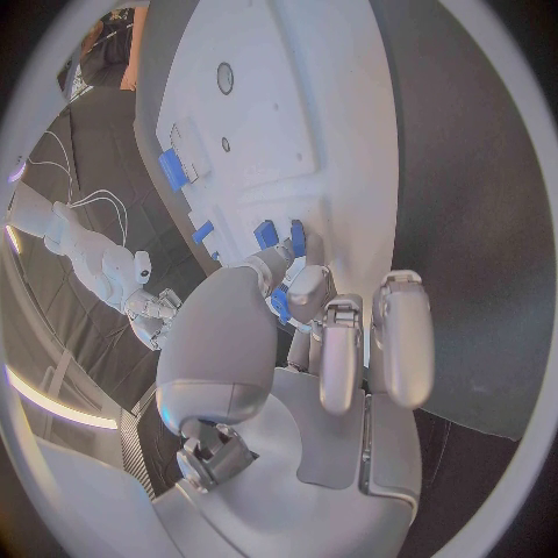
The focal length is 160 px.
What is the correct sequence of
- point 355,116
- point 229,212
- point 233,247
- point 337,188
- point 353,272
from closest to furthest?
point 355,116
point 337,188
point 353,272
point 229,212
point 233,247

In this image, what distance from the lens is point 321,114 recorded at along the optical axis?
71 millimetres

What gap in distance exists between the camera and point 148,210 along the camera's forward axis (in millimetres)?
747

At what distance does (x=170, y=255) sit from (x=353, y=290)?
1.192m

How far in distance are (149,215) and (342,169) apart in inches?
44.82

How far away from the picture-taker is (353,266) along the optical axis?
4.98 inches

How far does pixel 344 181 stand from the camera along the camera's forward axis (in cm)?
8.9

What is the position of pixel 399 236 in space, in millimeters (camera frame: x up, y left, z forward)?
(24, -77, 85)

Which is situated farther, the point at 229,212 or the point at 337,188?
the point at 229,212

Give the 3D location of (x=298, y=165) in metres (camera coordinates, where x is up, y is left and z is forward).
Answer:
(0.063, -0.011, 0.095)

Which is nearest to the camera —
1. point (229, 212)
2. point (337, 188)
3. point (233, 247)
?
point (337, 188)

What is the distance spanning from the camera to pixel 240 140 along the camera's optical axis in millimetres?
111

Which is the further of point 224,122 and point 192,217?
point 192,217

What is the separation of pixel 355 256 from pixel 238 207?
0.142m

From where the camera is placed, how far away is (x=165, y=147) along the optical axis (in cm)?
21.7

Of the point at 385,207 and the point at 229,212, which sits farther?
the point at 229,212

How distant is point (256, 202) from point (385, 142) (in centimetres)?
12.6

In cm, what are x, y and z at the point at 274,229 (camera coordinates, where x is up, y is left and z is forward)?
(4.1, 0.6, 15.3)

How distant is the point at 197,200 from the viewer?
0.855 feet

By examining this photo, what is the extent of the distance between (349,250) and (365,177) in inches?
2.01

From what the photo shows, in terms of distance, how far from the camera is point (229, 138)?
116mm

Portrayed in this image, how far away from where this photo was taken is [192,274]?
3.870ft

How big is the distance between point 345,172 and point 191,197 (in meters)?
0.302
